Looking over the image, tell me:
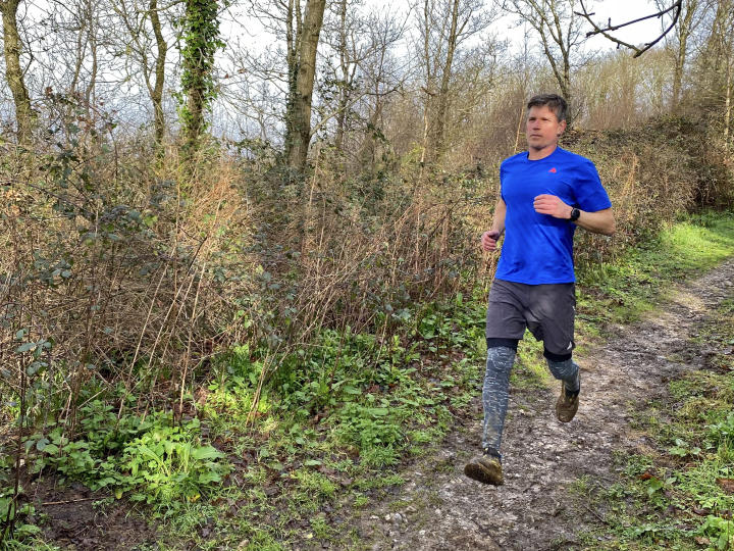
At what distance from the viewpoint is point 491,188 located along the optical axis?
29.2 ft

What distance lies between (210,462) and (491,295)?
2119 mm

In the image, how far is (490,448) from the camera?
134 inches

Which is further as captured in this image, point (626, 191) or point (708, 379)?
point (626, 191)

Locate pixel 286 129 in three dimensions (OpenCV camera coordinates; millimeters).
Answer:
(-1475, -2681, 9951)

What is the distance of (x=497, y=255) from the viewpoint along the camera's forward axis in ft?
25.0

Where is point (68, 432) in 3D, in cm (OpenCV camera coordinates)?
(-196, 103, 350)

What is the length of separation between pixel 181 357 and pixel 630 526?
123 inches

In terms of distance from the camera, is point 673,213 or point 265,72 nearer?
point 265,72

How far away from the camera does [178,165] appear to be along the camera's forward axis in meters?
7.84

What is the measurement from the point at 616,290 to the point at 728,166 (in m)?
9.57

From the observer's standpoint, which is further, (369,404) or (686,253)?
(686,253)

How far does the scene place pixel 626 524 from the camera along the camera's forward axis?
3.13 metres

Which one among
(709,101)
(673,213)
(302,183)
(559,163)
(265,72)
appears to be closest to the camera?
(559,163)

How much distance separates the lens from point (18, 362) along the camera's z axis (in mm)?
3162

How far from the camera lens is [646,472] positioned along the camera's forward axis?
3.65 metres

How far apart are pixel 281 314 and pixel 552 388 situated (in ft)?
8.53

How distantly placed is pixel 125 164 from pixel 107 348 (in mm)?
1789

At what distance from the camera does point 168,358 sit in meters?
4.20

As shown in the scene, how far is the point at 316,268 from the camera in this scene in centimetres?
479

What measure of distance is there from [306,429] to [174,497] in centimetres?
114

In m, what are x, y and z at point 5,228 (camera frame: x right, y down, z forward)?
(-2.58, -0.34, 3.78)

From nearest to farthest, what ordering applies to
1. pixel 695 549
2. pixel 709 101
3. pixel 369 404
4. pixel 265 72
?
pixel 695 549 < pixel 369 404 < pixel 265 72 < pixel 709 101
